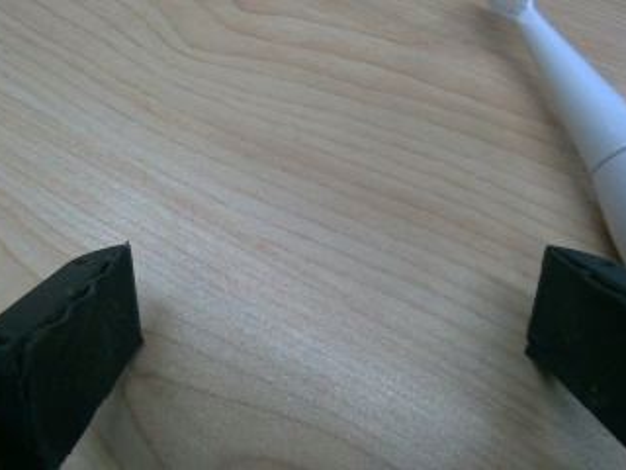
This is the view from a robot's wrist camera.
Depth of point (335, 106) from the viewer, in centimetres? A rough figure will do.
13 cm

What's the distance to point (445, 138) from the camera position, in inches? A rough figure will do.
5 in

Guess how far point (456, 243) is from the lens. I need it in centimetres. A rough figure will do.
11 cm

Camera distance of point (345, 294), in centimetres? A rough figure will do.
10 cm

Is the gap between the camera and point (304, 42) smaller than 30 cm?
yes

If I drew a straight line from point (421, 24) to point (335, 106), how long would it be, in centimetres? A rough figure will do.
5 cm

